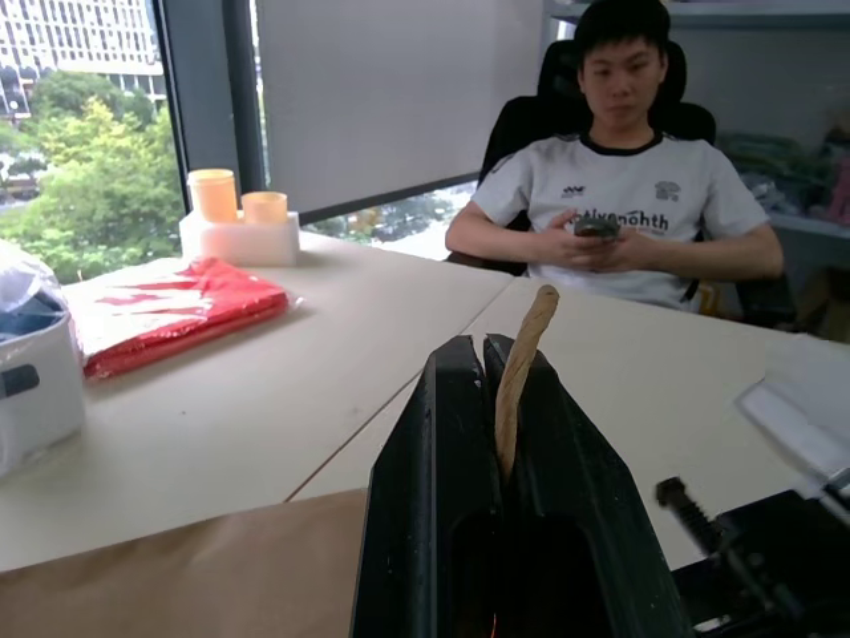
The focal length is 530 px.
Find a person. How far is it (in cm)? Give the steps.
Pixel: (626, 200)
Opposite edges: (456, 251), (683, 139)
Apparent span = sqrt((683 - 456)^2 + (251 - 139)^2) = 253 px
True span: about 47.5 cm
Distance from the camera = focal length * true span / apparent span = 530 * 47.5 / 253 = 99.5 cm
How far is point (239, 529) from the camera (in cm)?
32.8
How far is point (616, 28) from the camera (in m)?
0.889
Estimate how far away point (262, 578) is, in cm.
29.8
